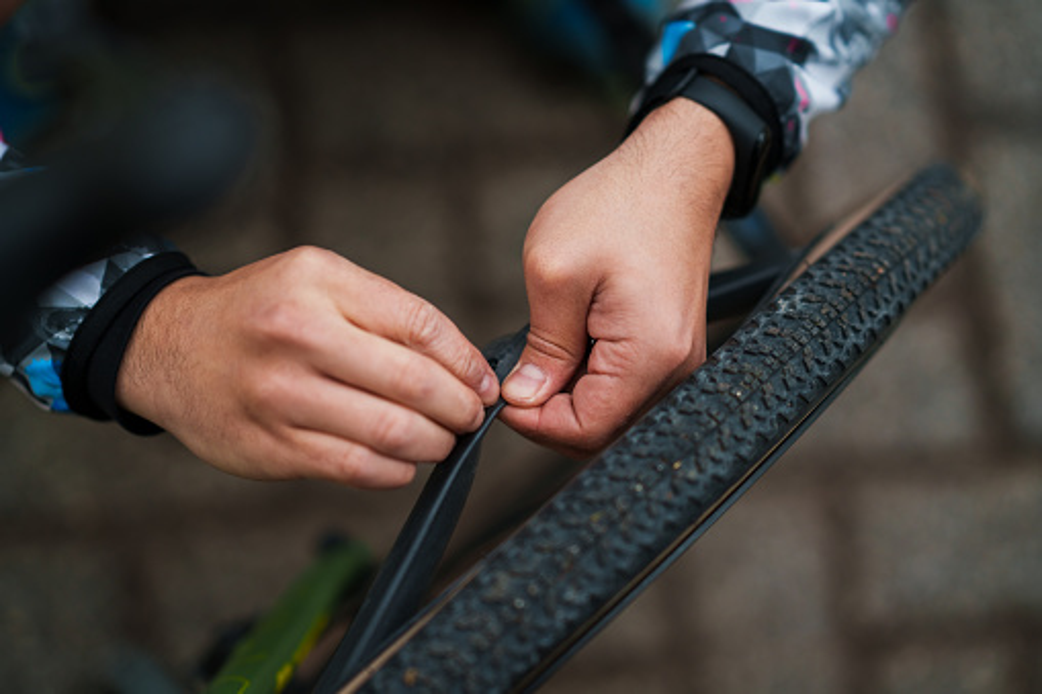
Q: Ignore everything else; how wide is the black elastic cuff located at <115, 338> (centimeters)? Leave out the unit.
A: 7.2
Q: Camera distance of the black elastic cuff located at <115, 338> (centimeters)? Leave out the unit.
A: 42.5
